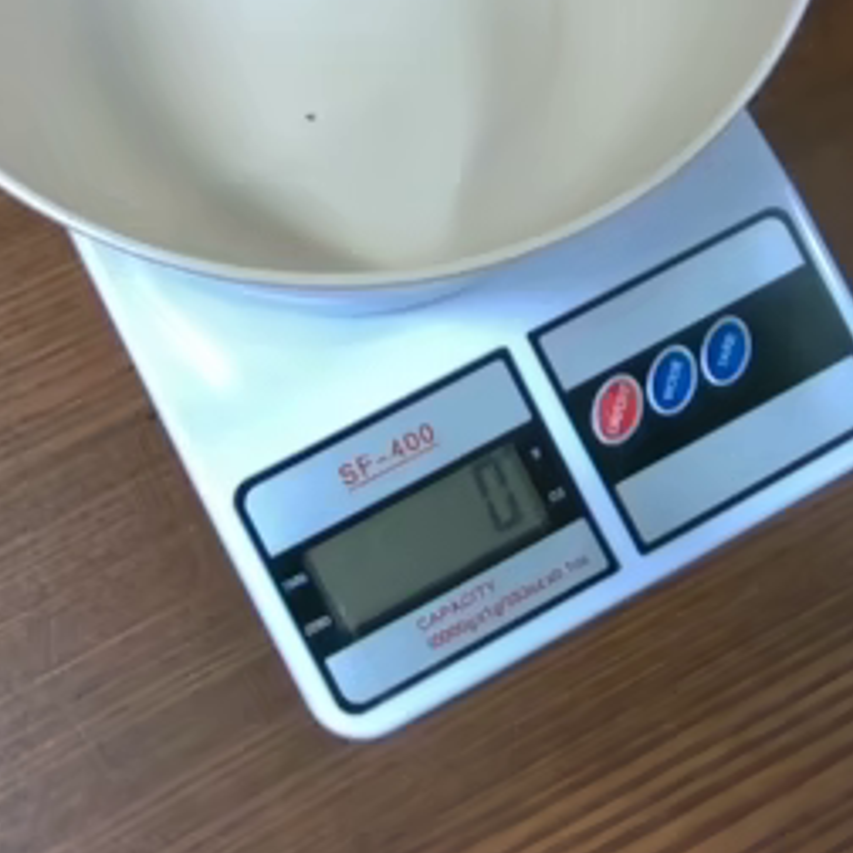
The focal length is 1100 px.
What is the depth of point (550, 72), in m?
0.237
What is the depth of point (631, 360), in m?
0.248
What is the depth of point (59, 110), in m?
0.215
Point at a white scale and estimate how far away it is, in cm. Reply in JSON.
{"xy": [472, 458], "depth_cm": 24.2}
